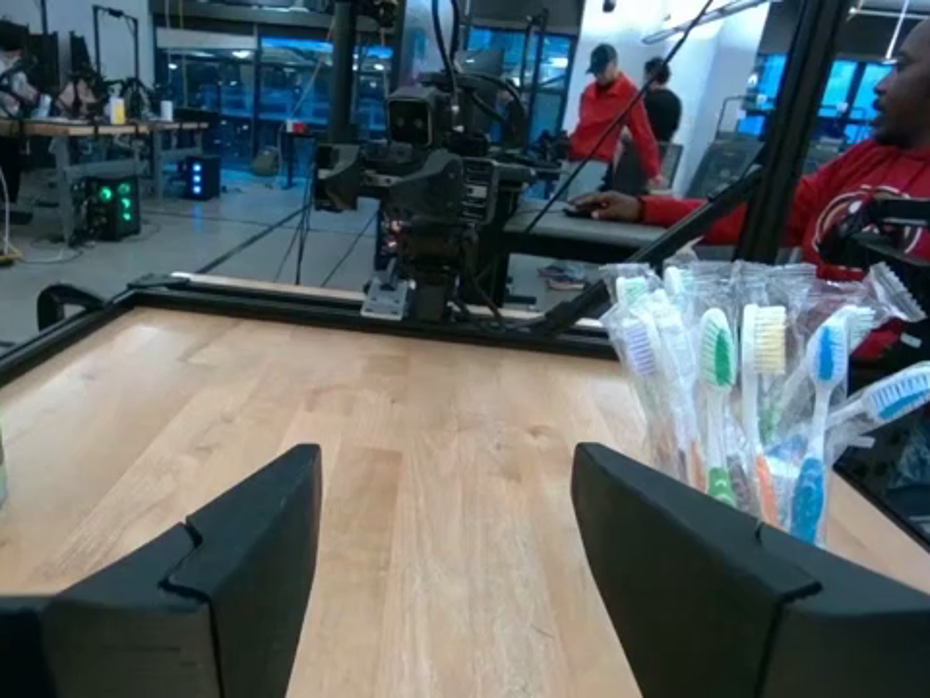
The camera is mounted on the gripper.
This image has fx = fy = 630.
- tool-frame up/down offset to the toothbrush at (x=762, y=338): 0.03 metres down
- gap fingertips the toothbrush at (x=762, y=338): 0.22 metres
